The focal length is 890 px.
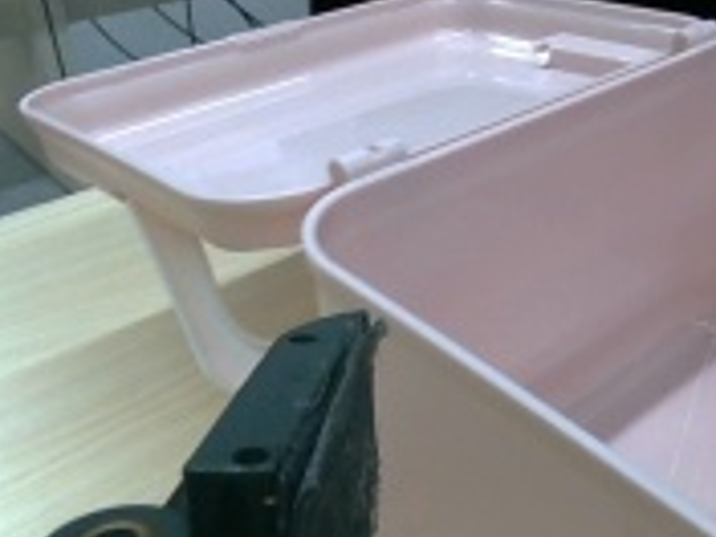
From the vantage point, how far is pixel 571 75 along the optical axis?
363 millimetres

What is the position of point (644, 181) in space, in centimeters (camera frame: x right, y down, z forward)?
(9.8, -3.0, 29.2)

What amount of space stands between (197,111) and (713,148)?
7.74 inches

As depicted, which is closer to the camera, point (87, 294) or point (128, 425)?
point (128, 425)

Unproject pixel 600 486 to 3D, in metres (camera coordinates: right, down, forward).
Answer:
(0.042, 0.037, 0.146)

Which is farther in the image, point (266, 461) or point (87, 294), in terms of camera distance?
point (87, 294)

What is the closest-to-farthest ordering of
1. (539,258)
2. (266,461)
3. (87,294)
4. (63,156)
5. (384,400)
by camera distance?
1. (266,461)
2. (384,400)
3. (539,258)
4. (63,156)
5. (87,294)

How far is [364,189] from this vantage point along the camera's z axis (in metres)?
0.22

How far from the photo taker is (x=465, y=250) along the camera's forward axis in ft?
0.81

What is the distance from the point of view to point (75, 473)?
319 millimetres

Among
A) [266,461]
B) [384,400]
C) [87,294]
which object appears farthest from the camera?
[87,294]

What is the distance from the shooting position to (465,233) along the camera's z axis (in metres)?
0.24

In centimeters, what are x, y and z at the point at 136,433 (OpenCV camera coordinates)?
(-7.8, 6.0, 33.5)

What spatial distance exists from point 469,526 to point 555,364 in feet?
0.39

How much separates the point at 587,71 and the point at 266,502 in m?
0.32

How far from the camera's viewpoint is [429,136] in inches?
13.41

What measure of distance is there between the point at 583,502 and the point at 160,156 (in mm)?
225

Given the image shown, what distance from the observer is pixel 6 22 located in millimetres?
1538

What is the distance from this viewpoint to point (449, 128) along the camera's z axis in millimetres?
344

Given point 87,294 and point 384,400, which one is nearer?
point 384,400

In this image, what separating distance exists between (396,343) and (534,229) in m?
0.10

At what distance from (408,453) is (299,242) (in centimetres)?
6.7

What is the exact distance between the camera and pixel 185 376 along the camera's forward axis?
35.9 centimetres
